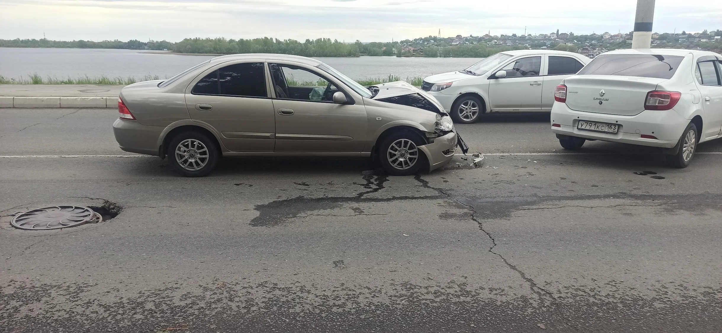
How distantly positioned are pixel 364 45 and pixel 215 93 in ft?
65.3

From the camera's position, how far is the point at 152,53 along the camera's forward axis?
26.4m

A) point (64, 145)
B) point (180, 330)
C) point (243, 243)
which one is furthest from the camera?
point (64, 145)

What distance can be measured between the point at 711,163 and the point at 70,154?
10.0 metres

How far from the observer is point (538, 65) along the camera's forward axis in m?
13.0

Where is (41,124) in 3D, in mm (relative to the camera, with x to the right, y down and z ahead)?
(-6528, -857, 11227)

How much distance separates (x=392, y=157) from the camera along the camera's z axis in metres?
7.62

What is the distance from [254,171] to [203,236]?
2697 millimetres

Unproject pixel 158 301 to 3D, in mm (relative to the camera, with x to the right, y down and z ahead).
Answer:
(-1420, 949, 3854)

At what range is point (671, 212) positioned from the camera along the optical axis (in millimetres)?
6121

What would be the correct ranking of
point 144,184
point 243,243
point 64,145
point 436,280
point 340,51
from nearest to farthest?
1. point 436,280
2. point 243,243
3. point 144,184
4. point 64,145
5. point 340,51

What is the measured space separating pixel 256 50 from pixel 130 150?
1378cm

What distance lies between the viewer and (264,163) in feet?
27.2

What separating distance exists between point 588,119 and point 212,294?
6.47m

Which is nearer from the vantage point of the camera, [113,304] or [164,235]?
[113,304]

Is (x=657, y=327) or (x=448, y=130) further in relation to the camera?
(x=448, y=130)

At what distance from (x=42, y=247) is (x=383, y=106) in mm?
4431

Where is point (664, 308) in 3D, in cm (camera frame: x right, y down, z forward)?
(213, 100, 385)

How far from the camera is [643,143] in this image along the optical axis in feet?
26.0

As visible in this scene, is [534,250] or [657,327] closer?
[657,327]

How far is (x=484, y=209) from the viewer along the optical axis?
20.1ft

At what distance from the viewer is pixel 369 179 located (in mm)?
7445

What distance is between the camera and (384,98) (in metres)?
7.82
